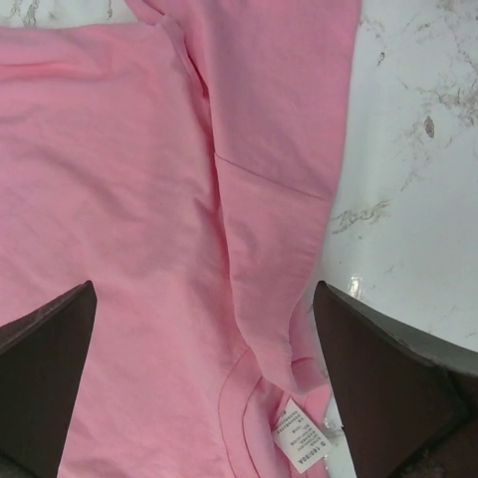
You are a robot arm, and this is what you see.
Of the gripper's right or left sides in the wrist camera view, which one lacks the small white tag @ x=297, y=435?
left

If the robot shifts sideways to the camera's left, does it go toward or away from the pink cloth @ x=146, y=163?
toward

